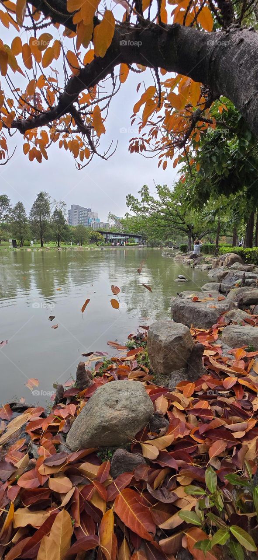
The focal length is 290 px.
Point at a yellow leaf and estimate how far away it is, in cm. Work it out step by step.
Pixel: (104, 33)
Opposite edges: (98, 56), (109, 9)
Apparent size = sqrt((109 - 98)**2 + (56 - 9)**2) = 48 px
True size ~ 14.4 cm
Depth = focal length * true size / apparent size = 290 * 14.4 / 48 = 87.0 cm
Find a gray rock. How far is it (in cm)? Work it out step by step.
Pixel: (111, 415)
Opposite edges: (67, 444), (146, 393)
Apparent size = sqrt((146 - 67)**2 + (444 - 393)**2) = 94 px
True size ~ 41.8 cm
Depth = focal length * true size / apparent size = 290 * 41.8 / 94 = 129.0 cm
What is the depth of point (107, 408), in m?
1.297
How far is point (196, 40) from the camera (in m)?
1.083
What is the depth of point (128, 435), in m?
1.274
